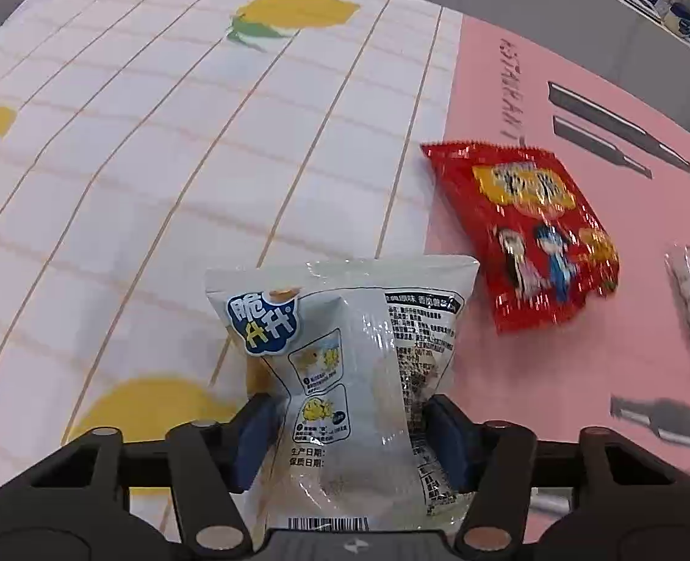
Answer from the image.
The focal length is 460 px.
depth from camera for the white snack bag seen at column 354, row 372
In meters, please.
It's roughly 0.130 m from the lens.
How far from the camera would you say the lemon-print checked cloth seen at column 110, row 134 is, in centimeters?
Roughly 22.5 cm.
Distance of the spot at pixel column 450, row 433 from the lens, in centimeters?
Its depth is about 10.8 cm.
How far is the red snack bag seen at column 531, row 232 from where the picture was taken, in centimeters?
I'd say 20.8 cm.
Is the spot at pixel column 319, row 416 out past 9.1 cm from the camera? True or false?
True
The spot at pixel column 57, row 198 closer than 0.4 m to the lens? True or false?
True
